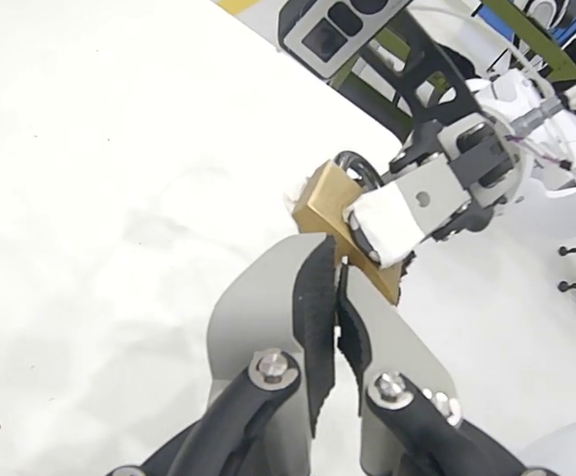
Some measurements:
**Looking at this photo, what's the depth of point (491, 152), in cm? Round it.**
Maybe 16 cm.

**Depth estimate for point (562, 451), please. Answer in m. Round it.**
It's 0.29 m away.

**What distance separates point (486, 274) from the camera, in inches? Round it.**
Its depth is about 78 in.

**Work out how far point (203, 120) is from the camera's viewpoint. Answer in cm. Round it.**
Around 45 cm.

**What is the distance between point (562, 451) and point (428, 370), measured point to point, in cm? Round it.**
About 30 cm.

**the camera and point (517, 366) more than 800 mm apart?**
yes

